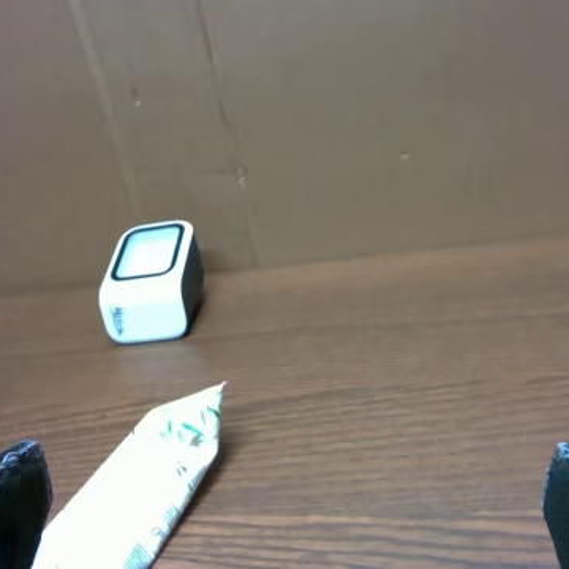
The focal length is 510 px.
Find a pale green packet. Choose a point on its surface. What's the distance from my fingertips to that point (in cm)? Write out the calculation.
Where the fingertips would meet: pixel (293, 470), depth ≈ 9.5 cm
Pale green packet: pixel (106, 531), depth ≈ 27.9 cm
Forward = object depth − fingertip depth = 27.9 − 9.5 = 18.4 cm
Right of the fingertips ≈ -10.3 cm
Down from the fingertips ≈ 10.2 cm
Total distance = √(forward² + right² + down²) = √(18.4² + (-10.3)² + 10.2²) = 23.4 cm
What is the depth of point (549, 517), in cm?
9.3
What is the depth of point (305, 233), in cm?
62.9
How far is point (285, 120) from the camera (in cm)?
57.2
